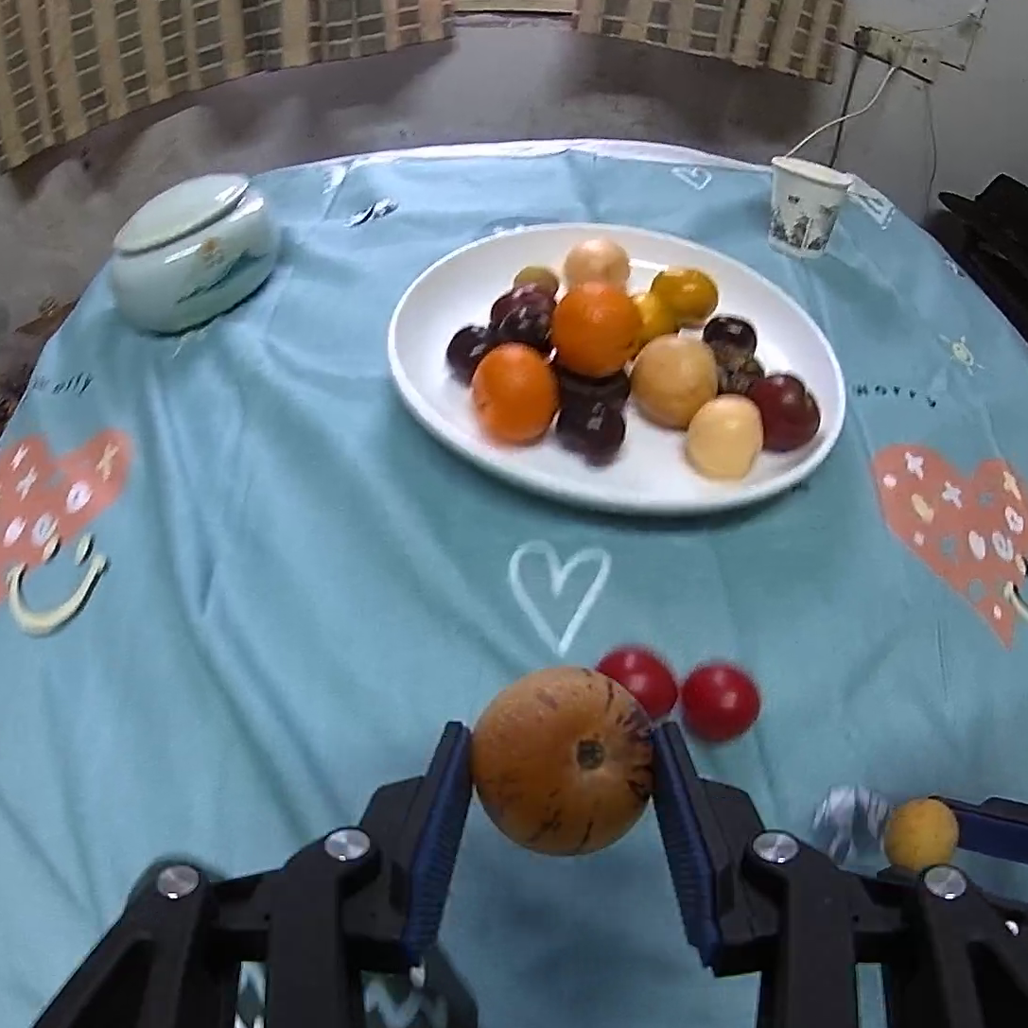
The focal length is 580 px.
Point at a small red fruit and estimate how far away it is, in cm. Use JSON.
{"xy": [719, 698], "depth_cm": 20.8}
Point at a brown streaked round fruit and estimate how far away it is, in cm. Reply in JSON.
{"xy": [561, 754], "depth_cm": 11.0}
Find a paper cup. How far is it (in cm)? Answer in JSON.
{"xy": [808, 194], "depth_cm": 36.7}
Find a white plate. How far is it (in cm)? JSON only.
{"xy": [651, 476], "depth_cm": 27.4}
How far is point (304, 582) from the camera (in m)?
0.238
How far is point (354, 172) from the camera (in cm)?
44.1
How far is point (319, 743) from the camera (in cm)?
20.6
